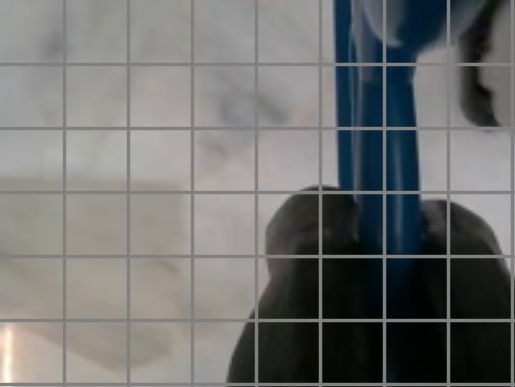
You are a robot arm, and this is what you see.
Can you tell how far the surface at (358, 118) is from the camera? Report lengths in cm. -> 7.7
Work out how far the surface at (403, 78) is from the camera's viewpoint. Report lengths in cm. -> 7.4
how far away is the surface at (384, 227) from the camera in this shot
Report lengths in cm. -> 7.6
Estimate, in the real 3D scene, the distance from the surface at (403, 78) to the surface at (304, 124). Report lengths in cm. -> 54.3
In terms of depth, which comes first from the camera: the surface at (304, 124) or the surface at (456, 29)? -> surface at (456, 29)
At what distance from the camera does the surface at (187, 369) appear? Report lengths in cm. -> 76.8
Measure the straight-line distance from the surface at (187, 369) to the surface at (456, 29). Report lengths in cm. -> 75.2
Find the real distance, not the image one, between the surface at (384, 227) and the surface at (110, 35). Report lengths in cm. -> 60.8
